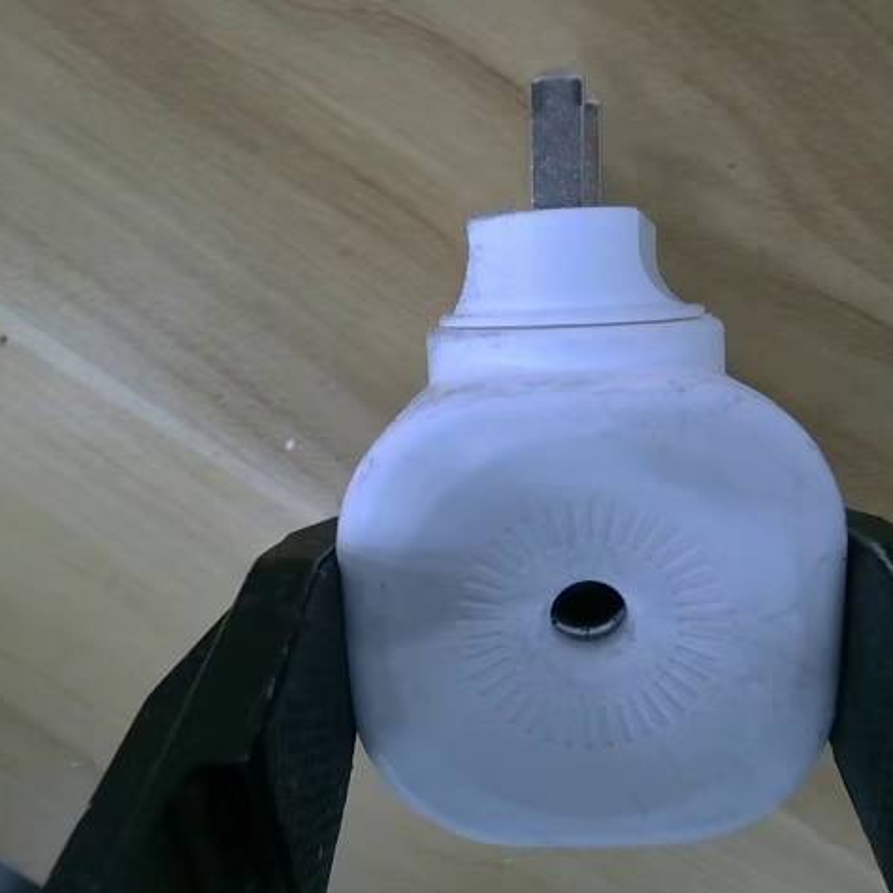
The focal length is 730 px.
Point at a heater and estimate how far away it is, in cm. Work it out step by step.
Location: (592, 605)
Edge pixels: (362, 459), (824, 459)
Size in pixels = 824 - 362 = 462 px
Real size ≈ 5.0 cm
Depth = focal length × real size / size in pixels = 730 × 5.0 / 462 = 7.9 cm
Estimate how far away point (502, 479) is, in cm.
7.7
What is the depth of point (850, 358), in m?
0.118
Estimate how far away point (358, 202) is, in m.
0.120
